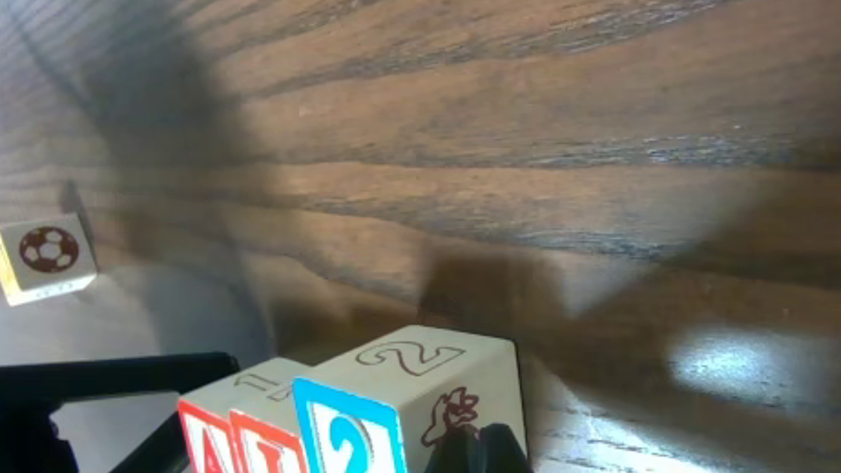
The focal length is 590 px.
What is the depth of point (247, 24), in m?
0.14
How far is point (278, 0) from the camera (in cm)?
13.4
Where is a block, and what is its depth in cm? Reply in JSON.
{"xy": [42, 256], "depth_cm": 25.0}
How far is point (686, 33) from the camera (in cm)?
7.8
